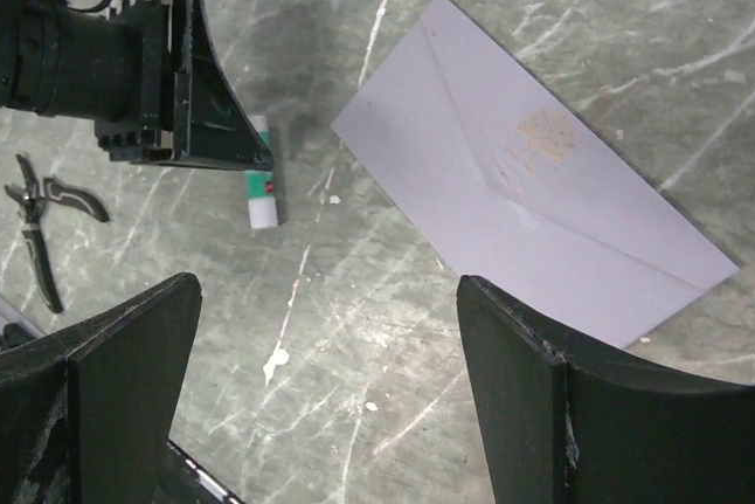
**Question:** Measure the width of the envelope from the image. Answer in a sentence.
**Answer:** The true width of the envelope is 10.9 cm.

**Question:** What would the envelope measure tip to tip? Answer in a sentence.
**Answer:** The span of the envelope along its longest direction is 22.0 cm.

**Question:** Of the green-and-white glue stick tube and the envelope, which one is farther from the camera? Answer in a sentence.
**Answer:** Of the envelope and the green-and-white glue stick tube, the more distant from the viewpoint is the green-and-white glue stick tube.

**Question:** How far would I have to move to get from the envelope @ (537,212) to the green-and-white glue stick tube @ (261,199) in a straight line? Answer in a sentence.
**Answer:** The distance of the envelope @ (537,212) from the green-and-white glue stick tube @ (261,199) is about 18.6 cm.

